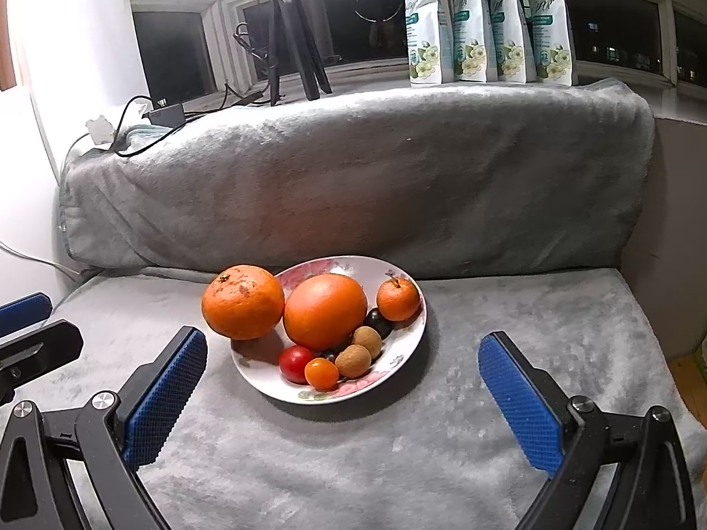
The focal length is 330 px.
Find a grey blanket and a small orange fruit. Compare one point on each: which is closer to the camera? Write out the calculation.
Grey blanket: at (443, 181), depth: about 29.2 cm
Small orange fruit: at (244, 302), depth: about 24.8 cm
Depths: 24.8 < 29.2
Closer: small orange fruit
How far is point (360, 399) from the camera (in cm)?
24.0
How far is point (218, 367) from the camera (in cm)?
29.0
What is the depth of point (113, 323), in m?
0.366
